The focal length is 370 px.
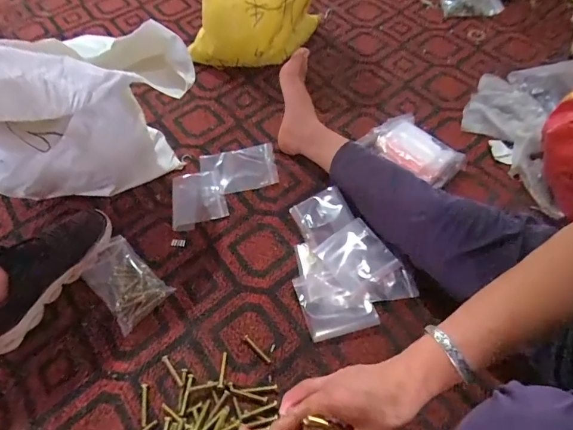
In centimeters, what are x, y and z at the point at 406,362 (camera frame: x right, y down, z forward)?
(10.7, 13.1, 33.1)

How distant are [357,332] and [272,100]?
516mm

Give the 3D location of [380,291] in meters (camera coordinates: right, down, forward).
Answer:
(0.144, 0.118, 0.569)

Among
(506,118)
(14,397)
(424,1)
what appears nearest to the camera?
(14,397)

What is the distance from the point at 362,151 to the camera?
2.199 ft

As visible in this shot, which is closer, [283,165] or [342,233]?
[342,233]

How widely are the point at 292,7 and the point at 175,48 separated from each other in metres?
0.41

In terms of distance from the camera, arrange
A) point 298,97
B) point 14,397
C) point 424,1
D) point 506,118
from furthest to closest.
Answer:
point 424,1
point 506,118
point 298,97
point 14,397

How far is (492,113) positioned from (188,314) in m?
0.72

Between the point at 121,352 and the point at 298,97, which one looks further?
the point at 298,97

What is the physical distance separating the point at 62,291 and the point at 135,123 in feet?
1.03

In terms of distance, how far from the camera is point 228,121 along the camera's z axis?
79.7 centimetres

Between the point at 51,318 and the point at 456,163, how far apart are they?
29.04 inches

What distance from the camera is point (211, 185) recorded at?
69.6cm

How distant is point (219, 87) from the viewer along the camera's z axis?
856 millimetres

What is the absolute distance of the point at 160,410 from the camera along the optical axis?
0.51 meters

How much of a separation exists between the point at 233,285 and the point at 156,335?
0.449ft

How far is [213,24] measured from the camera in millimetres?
807

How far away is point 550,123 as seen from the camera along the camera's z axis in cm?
63.2

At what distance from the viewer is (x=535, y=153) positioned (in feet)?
2.40

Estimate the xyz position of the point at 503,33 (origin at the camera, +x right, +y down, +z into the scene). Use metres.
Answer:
(0.562, -0.471, 0.958)

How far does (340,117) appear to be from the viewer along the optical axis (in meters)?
0.79

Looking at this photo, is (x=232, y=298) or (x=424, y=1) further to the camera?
(x=424, y=1)
